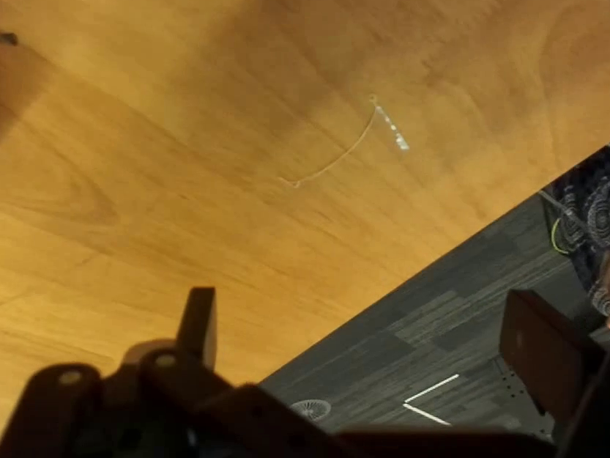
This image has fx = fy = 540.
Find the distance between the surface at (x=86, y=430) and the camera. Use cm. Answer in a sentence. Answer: The surface at (x=86, y=430) lies at roughly 9.6 centimetres from the camera.
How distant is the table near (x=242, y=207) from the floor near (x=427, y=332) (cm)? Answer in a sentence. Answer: From the floor near (x=427, y=332) to the table near (x=242, y=207) it is 172.4 centimetres.
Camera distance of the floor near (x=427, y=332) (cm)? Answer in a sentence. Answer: The distance between the lens and the floor near (x=427, y=332) is 186.8 centimetres.
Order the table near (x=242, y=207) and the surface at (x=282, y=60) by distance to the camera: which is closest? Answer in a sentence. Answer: Between the table near (x=242, y=207) and the surface at (x=282, y=60), the one that comes first in depth is the surface at (x=282, y=60).
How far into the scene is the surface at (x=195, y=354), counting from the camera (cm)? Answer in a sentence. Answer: Relative to the camera, the surface at (x=195, y=354) sits at a depth of 12.4 centimetres.
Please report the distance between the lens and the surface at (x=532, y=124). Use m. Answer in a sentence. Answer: The estimated depth of the surface at (x=532, y=124) from the camera is 0.244 metres.
